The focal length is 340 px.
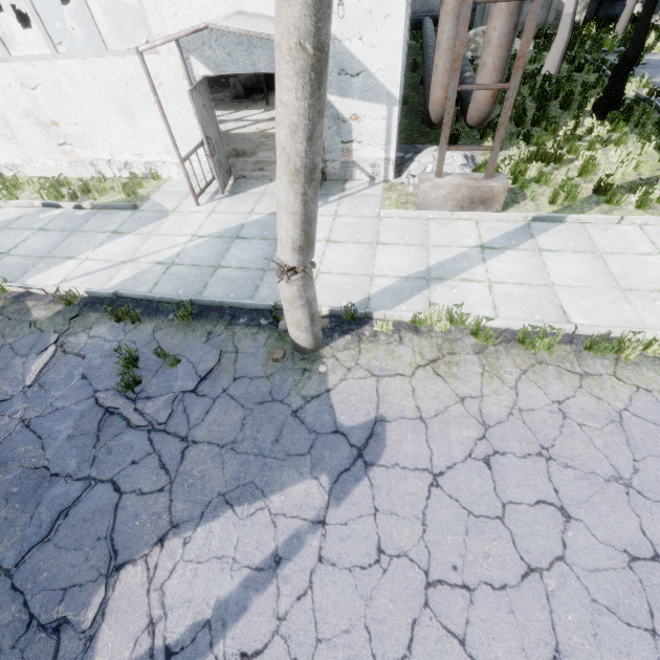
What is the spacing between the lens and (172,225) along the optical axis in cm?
773

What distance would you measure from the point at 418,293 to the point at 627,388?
3000 millimetres

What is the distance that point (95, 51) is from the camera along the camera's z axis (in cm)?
756

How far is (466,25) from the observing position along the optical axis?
5.30 m

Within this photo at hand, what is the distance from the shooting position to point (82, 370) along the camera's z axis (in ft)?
16.6

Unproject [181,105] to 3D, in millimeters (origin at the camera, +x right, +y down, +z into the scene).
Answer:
(-3549, -5382, 8049)

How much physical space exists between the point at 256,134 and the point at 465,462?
1154cm

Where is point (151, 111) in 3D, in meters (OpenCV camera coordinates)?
(-4.40, -5.38, 8.28)

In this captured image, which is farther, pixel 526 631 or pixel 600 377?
pixel 600 377

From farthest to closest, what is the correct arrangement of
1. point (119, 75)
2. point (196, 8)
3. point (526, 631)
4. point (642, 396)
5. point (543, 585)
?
1. point (119, 75)
2. point (196, 8)
3. point (642, 396)
4. point (543, 585)
5. point (526, 631)

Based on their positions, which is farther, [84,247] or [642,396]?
[84,247]

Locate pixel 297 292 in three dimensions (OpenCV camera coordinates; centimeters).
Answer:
(-40, -45, 404)

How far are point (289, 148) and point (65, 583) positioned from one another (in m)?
4.57

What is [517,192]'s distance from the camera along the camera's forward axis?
25.2 feet

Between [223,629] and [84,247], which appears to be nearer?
[223,629]

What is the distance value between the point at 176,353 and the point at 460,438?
4.14 meters

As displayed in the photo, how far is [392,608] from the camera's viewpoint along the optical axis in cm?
298

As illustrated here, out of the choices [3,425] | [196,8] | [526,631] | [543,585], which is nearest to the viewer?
[526,631]

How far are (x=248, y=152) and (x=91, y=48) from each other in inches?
372

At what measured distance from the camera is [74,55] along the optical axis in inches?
302

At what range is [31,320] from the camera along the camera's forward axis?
5.89 meters

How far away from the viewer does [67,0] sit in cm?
1220

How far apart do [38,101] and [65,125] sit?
0.68 m
